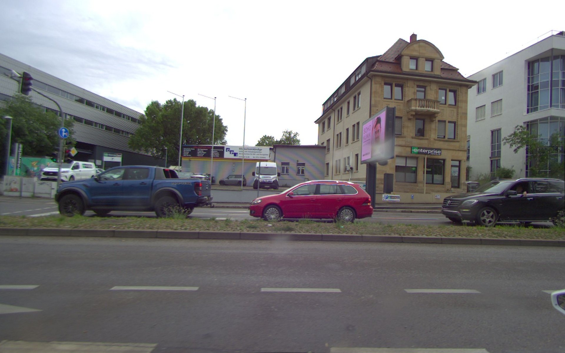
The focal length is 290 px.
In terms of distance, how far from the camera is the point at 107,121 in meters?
60.4

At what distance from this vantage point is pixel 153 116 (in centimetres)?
5970

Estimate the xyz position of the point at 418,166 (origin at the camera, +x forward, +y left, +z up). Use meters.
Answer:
(28.06, -12.97, 1.17)

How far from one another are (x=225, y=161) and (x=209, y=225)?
3276 cm

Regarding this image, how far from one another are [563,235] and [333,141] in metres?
31.3

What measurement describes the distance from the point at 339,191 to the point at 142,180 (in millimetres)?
6816

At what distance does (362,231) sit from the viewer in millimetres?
7467

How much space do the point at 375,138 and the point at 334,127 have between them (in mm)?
20628

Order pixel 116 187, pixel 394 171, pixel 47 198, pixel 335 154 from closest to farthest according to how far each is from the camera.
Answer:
pixel 116 187, pixel 47 198, pixel 394 171, pixel 335 154

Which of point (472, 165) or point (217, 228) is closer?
point (217, 228)

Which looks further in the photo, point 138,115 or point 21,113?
point 138,115

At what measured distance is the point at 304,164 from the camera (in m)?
43.2

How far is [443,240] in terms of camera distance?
7258 millimetres

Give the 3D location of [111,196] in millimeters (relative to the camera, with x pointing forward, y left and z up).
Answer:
(9916, 5940, -571)

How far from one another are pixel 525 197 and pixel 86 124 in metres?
65.5

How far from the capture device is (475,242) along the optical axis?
728cm

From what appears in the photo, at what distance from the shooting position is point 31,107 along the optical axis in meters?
40.2

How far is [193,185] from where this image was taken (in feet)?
33.0

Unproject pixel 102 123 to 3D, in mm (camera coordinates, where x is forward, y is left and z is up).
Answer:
(59351, 37379, 10878)

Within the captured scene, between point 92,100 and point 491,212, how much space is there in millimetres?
66419

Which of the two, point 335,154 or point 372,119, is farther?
point 335,154

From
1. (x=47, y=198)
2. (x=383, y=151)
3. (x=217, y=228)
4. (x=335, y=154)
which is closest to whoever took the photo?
(x=217, y=228)

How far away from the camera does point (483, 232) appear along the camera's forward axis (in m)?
7.61
